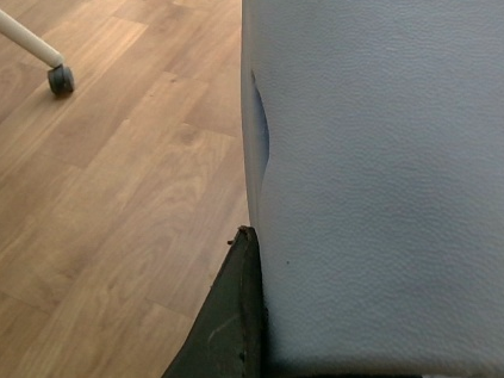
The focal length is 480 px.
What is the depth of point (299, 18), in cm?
8.0
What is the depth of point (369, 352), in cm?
5.9
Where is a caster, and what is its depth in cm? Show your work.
Location: (58, 78)
Opposite edges: (57, 67), (65, 95)
Size in the image = sqrt((65 - 57)^2 + (95 - 67)^2) = 29 px
Actual size ≈ 5.9 cm
Distance from the camera = focal length * actual size / size in the image = 480 * 5.9 / 29 = 97.7 cm
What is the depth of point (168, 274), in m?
0.67
